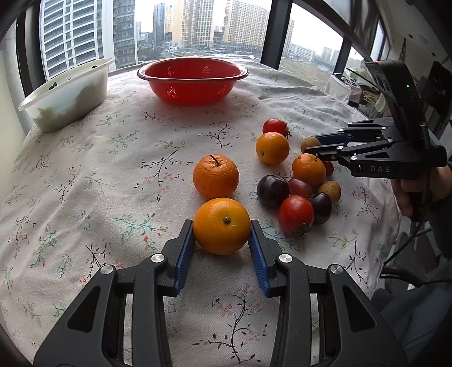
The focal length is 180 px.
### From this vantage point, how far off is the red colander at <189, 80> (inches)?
The camera is 9.0 in from the red colander at <189, 80>.

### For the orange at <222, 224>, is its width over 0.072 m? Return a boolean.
false

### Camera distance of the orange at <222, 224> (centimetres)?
Its depth is about 10.8 cm.

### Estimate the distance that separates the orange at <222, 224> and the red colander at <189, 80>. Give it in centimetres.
Around 22.0 cm.

